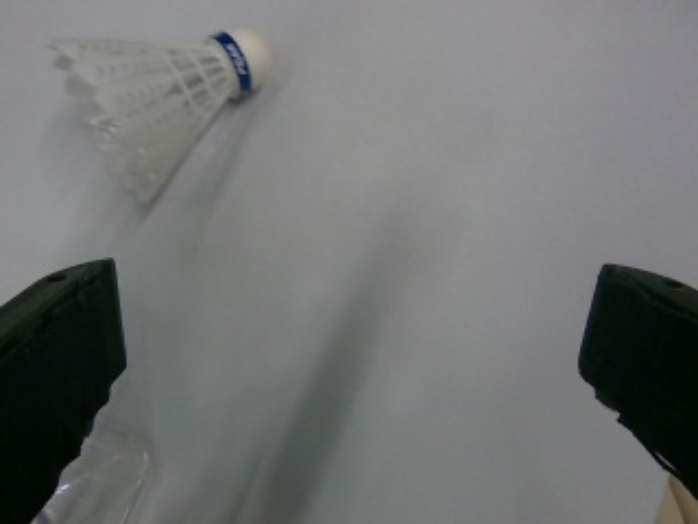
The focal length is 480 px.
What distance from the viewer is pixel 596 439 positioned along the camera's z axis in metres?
0.20

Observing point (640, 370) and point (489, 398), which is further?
point (489, 398)

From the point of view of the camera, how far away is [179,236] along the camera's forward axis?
194 millimetres

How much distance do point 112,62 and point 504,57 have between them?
0.16m

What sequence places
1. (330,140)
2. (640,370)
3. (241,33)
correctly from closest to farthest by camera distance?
(640,370)
(241,33)
(330,140)

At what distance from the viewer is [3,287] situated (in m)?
0.18

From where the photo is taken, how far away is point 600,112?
21.7 cm

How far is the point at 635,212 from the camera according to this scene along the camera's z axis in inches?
8.32

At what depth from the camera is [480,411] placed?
0.19 meters

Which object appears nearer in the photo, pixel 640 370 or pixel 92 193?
pixel 640 370

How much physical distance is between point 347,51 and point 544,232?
11.6 centimetres

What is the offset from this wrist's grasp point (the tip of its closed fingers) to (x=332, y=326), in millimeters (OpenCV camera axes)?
(-7, 19, 80)

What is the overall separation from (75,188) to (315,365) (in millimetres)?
127

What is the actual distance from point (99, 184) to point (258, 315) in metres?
0.09

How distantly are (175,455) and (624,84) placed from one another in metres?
0.25

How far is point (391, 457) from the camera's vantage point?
18.9cm

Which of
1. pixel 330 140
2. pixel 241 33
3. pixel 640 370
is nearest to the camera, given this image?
pixel 640 370

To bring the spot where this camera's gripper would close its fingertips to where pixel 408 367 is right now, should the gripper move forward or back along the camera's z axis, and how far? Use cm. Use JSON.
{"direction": "forward", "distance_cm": 8.0}

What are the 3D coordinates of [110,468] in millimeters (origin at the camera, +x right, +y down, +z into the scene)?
(-94, 82, 179)

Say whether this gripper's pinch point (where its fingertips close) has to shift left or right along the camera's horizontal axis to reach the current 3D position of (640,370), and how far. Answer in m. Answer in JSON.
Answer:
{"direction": "right", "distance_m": 0.048}

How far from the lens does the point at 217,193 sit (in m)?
0.20

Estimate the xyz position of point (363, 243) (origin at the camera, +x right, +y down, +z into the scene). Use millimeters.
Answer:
(6, -8, 200)

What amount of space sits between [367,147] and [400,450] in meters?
0.13

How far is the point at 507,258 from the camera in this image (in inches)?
8.03

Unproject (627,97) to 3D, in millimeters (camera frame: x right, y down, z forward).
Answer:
(122, -73, 219)

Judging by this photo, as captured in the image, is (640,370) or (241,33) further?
(241,33)

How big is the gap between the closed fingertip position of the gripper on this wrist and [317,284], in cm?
8.3
